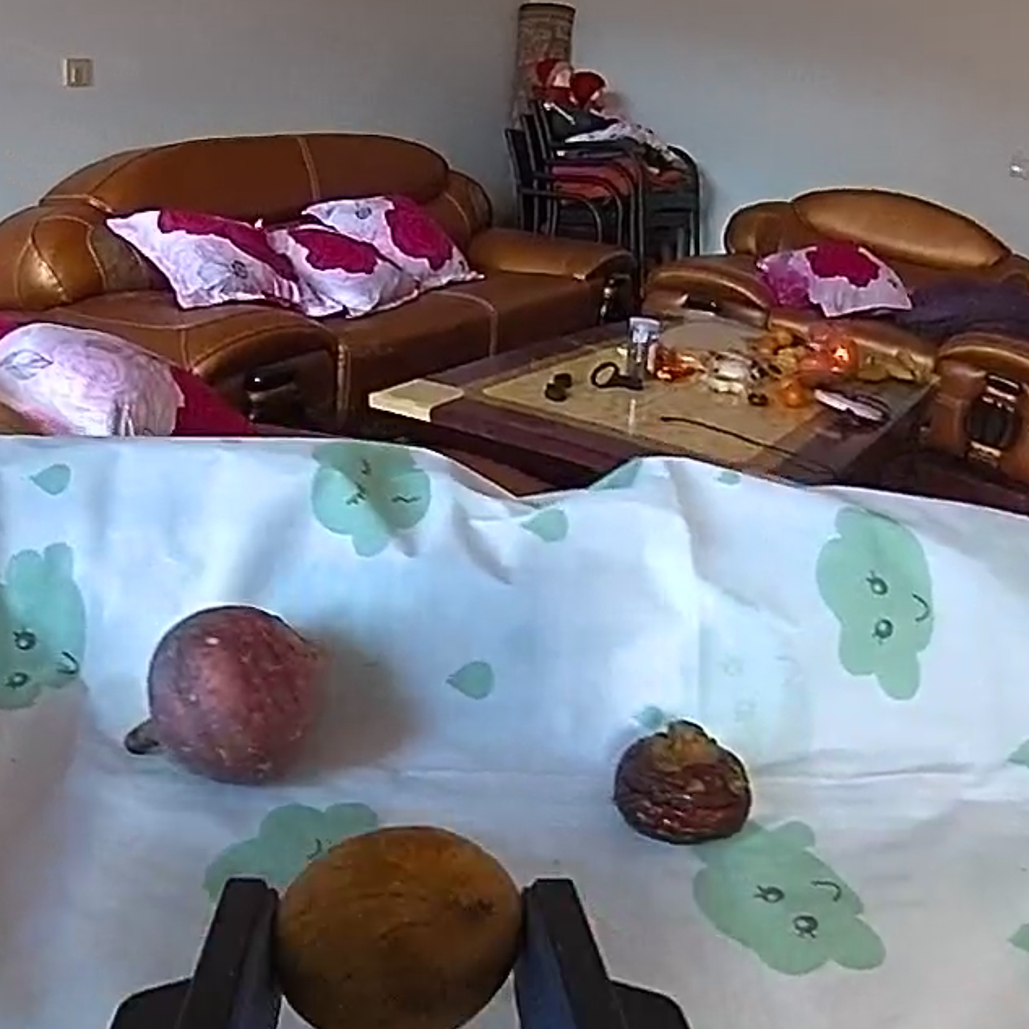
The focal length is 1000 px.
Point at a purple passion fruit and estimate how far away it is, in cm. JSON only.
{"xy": [237, 697], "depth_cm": 26.2}
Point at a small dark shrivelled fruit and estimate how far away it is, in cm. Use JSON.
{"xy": [680, 779], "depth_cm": 25.9}
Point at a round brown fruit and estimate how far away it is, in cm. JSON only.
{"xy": [400, 938], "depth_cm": 10.6}
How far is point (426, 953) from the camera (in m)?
0.106
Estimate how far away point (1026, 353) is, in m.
2.645
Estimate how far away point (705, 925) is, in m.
0.236
